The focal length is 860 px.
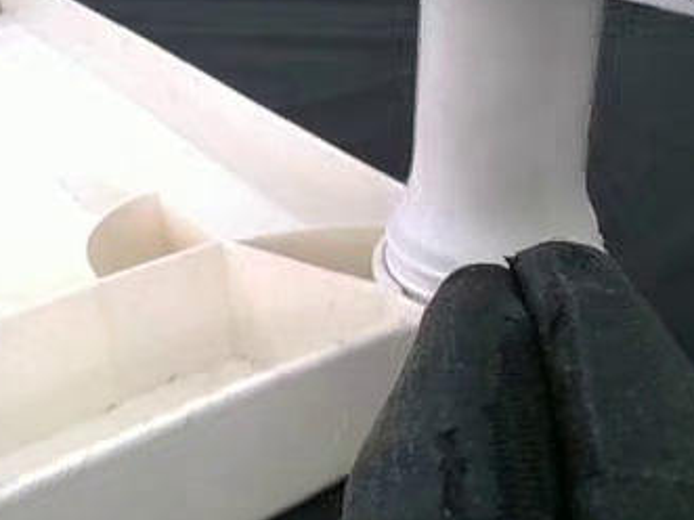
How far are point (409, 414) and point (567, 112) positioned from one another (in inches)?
4.44

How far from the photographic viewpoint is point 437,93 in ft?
0.559

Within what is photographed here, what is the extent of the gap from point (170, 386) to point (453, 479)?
17.4cm

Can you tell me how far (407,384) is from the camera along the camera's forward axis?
7.5cm

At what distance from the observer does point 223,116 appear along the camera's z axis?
1.047 feet

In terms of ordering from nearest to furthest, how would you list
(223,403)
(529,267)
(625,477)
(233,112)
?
(625,477) < (529,267) < (223,403) < (233,112)

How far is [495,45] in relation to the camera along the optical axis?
154 millimetres

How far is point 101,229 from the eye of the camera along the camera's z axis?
0.246 m

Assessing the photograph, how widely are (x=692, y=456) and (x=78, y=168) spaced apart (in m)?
0.306

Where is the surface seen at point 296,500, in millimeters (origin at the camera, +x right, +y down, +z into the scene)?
(-10, 52, 195)

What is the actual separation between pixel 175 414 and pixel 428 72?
0.082m

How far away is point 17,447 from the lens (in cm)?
21.2

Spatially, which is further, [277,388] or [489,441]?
[277,388]

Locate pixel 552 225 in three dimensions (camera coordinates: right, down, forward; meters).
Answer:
(0.044, -0.007, 0.182)

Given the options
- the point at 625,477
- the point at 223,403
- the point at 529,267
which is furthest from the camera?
the point at 223,403

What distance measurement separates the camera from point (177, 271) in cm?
22.0

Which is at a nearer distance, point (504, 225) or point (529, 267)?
point (529, 267)

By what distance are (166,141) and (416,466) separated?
29.9cm

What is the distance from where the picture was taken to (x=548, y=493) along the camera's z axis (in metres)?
0.061

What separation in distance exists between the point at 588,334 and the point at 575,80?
104 millimetres

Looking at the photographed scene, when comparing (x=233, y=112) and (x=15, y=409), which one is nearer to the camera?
(x=15, y=409)

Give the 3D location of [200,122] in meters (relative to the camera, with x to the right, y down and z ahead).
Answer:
(-0.055, -0.052, 0.335)

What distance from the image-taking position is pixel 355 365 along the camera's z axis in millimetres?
185
